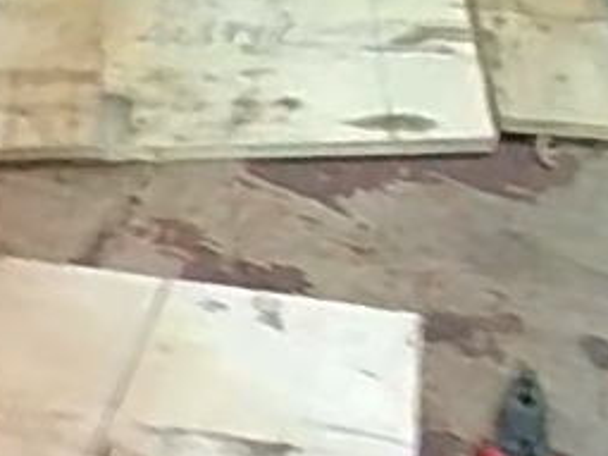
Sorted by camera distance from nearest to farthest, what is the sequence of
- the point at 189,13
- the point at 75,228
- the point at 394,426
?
the point at 394,426 < the point at 75,228 < the point at 189,13

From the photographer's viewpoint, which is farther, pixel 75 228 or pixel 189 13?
pixel 189 13

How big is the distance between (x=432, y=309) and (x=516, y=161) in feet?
0.514

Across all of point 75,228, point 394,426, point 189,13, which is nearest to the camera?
point 394,426

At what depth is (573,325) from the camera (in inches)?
34.00

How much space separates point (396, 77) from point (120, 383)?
13.43 inches

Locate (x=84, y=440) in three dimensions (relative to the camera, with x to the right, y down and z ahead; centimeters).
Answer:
(-12.3, 11.9, 78.3)

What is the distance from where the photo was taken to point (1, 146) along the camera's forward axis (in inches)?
38.59

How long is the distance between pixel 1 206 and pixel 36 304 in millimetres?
112

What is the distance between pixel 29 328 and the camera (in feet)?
2.783

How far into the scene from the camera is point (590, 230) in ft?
3.042

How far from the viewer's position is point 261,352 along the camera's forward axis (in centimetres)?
83.6

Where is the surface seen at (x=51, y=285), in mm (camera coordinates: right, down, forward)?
(-157, 36, 880)

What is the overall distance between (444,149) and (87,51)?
11.17 inches

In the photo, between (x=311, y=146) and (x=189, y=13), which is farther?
(x=189, y=13)

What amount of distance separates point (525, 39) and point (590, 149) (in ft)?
0.443

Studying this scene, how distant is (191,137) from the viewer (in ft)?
3.235

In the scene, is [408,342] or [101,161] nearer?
[408,342]

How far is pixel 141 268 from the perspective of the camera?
0.893 metres

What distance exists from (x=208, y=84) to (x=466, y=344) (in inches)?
11.75

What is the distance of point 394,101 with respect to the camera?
3.302 feet

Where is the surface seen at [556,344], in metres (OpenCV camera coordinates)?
(0.156, 0.072, 0.853)

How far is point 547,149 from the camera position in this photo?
0.991 m
